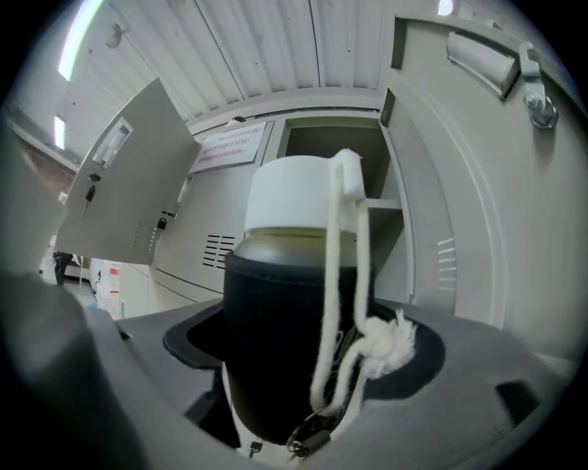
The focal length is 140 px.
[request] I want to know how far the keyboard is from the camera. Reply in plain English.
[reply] This image doesn't seem to have a keyboard in it.
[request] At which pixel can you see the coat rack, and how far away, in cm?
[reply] I can't see the coat rack here.
[request] How much is the distance from the cup seen at (289, 304) to the surface at (205, 159)? Reply in plain English.
[reply] A straight line from the cup seen at (289, 304) to the surface at (205, 159) would be 42.4 centimetres long.
